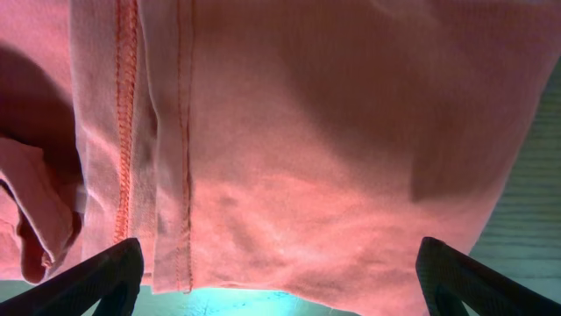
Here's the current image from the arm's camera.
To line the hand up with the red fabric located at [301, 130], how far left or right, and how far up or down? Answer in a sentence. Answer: Correction is 1.0 cm right and 3.1 cm up.
